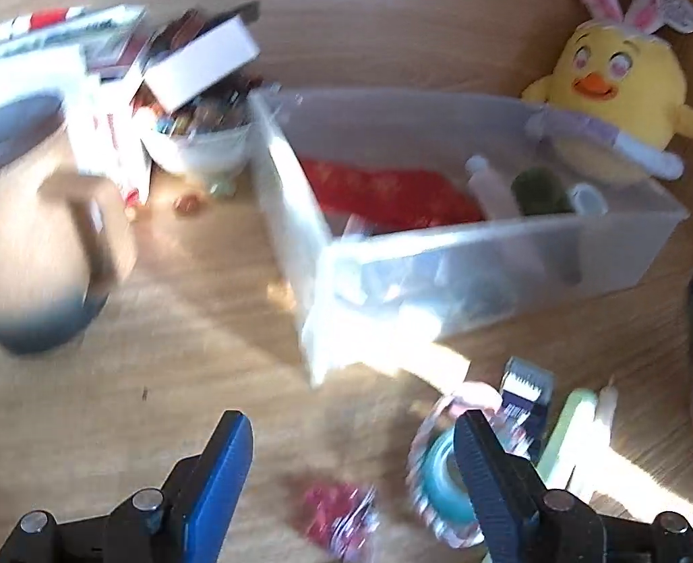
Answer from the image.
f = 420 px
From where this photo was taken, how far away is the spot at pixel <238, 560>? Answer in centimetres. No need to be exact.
I'd say 12 cm.
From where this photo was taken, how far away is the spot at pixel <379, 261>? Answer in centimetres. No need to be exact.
I'd say 14 cm.
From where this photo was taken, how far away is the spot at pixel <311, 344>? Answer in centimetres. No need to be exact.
I'd say 17 cm.
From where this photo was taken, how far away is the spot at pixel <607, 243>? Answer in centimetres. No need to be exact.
I'd say 19 cm.
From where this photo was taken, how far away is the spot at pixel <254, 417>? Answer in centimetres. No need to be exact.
I'd say 17 cm.
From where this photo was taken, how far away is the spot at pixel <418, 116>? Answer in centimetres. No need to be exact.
I'd say 28 cm.
